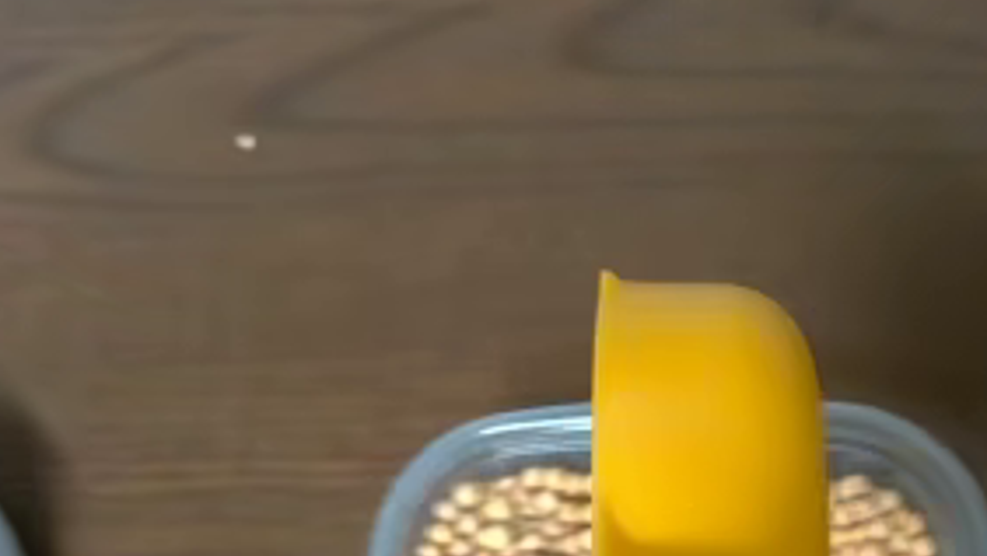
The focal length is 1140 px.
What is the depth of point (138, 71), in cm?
49.5
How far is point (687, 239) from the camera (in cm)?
40.8
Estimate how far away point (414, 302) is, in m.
0.42
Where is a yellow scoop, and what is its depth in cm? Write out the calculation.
Position in the image: (705, 375)
Edges: (595, 520), (822, 523)
Span in pixels = sqrt((822 - 595)^2 + (523 - 520)^2) = 227 px
Real span ≈ 2.9 cm
Distance = focal length * real span / span in pixels = 1140 * 2.9 / 227 = 14.6 cm
